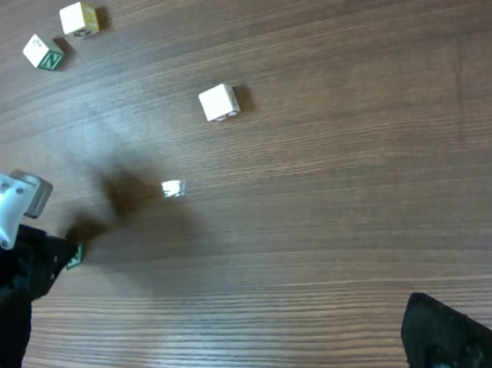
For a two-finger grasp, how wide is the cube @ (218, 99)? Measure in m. 0.035 m
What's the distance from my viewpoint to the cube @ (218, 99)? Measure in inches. 15.9 in
